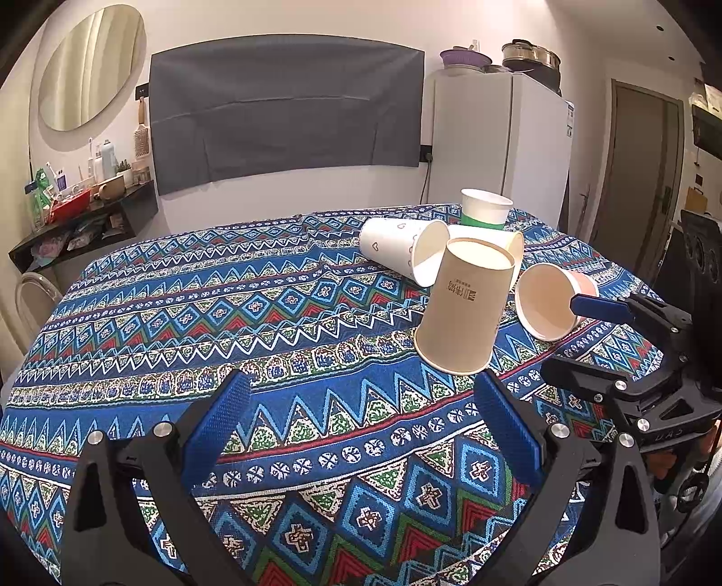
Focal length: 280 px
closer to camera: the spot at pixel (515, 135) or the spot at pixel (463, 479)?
The spot at pixel (463, 479)

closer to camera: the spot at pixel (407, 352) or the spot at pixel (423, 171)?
The spot at pixel (407, 352)

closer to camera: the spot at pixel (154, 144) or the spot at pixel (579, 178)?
The spot at pixel (154, 144)

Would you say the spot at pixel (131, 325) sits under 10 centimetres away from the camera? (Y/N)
N

